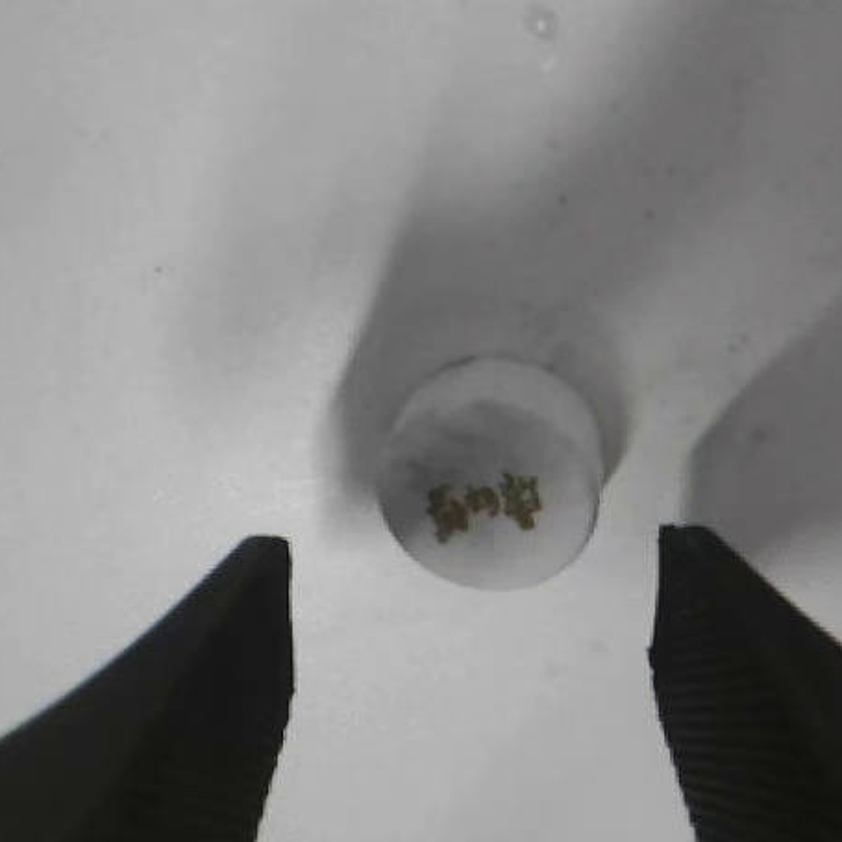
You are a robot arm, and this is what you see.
In reality, the white cap is 3 centimetres wide.
The estimated depth of the white cap from the camera is 11 centimetres.
